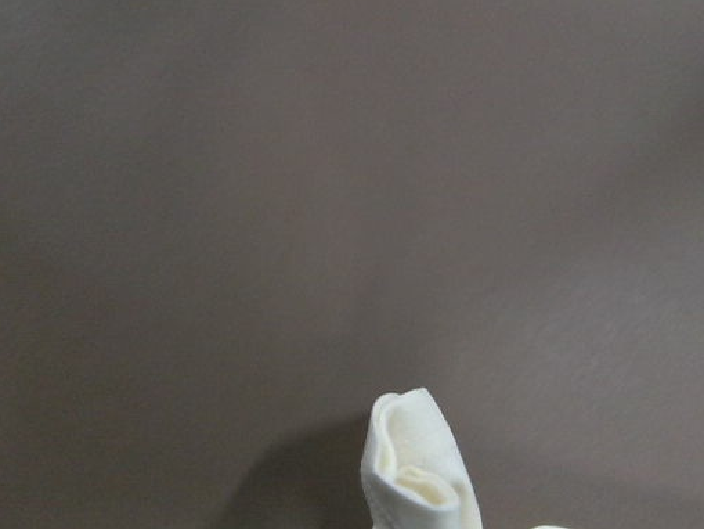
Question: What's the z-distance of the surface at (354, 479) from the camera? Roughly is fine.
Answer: The depth of the surface at (354, 479) is 194 mm.

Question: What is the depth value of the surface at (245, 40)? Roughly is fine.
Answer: Measured from the camera, the surface at (245, 40) is 234 mm away.

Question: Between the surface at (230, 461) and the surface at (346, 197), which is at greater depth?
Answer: Ranking the surface at (230, 461) and the surface at (346, 197) by depth, the farther comes out as the surface at (346, 197).

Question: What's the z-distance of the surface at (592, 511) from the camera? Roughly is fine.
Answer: The estimated depth of the surface at (592, 511) from the camera is 203 mm.

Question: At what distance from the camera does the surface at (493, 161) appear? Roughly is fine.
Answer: The scene depth at the surface at (493, 161) is 238 mm.

